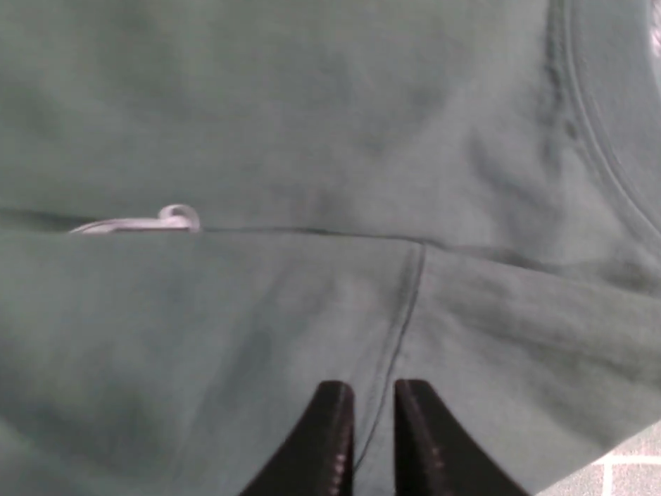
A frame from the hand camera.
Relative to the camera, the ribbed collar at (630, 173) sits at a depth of 192 millimeters.
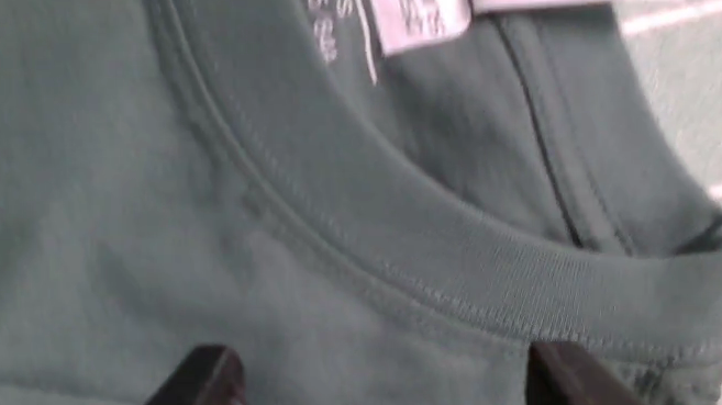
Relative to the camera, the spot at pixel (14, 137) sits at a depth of 181 millimeters.
